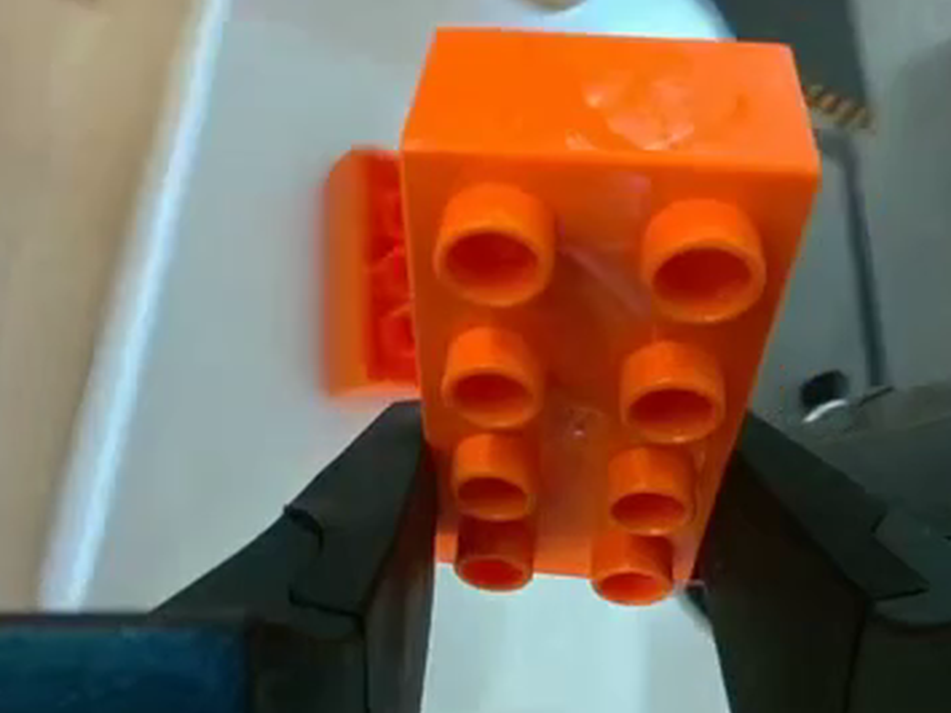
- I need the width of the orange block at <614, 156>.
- 3.1 cm
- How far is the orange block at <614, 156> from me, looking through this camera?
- 6.6 cm
